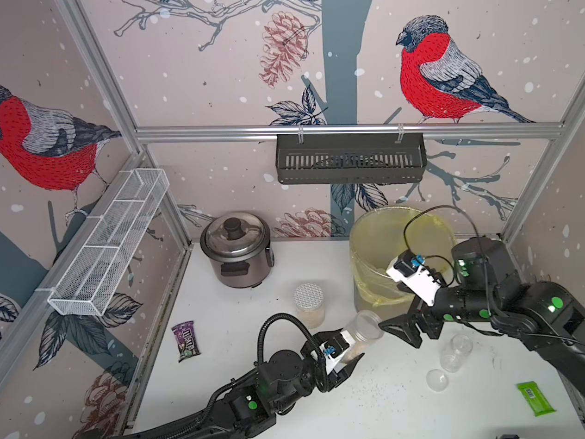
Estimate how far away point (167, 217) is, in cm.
117.2
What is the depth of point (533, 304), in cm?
43.9
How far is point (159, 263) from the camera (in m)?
1.202
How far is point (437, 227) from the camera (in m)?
0.881
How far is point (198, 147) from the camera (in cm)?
101.2
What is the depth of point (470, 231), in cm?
42.8
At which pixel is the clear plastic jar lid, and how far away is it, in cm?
(435, 379), 90.3 cm
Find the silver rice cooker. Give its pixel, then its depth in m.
(236, 244), 0.987 m
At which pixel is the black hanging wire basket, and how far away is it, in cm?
(329, 158), 108.0 cm
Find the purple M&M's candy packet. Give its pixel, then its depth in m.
(187, 347), 0.947 m
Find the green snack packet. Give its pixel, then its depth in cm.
(540, 405), 84.5 cm
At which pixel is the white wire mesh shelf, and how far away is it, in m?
(144, 187), 0.948 m
